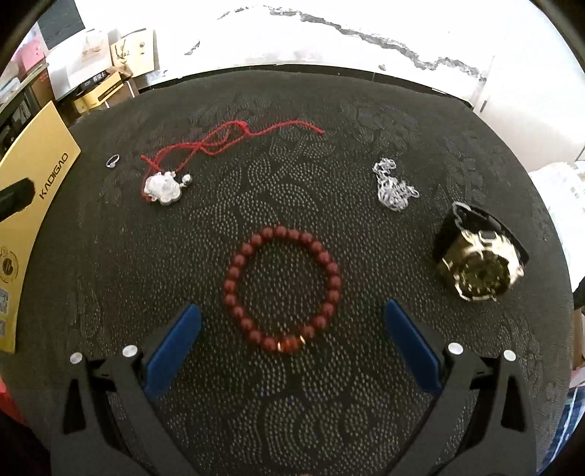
- depth to pixel (250,192): 15.0 cm
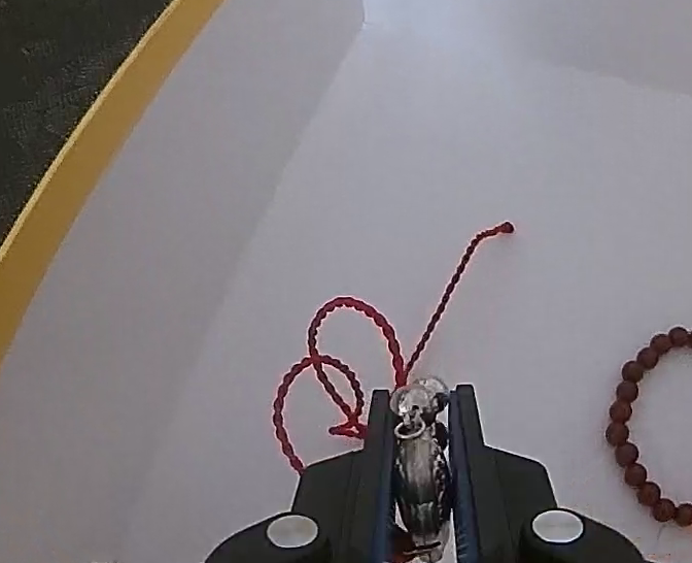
- depth to pixel (113,194): 14.7 cm
